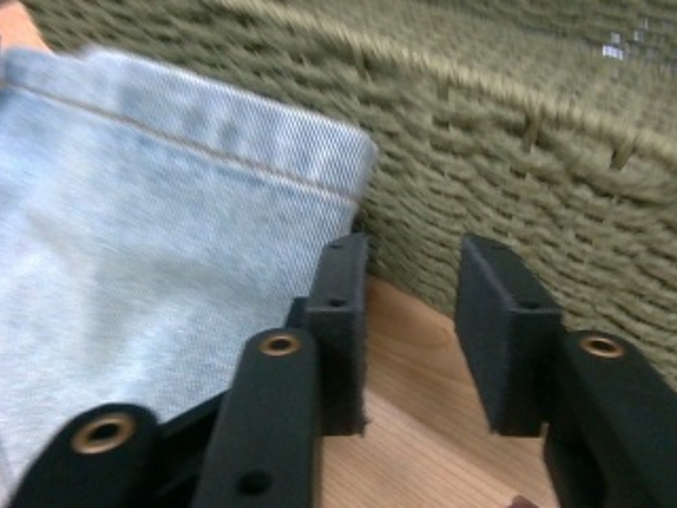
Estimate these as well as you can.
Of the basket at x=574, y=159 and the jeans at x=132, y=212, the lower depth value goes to the basket.
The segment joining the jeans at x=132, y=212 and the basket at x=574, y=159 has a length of 143 mm.
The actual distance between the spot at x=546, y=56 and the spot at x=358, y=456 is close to 298 mm.
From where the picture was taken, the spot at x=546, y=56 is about 319 mm away.
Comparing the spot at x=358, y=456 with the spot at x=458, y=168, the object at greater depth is the spot at x=358, y=456.
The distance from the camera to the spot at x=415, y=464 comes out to 171 mm.
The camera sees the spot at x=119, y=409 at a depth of 63 mm.
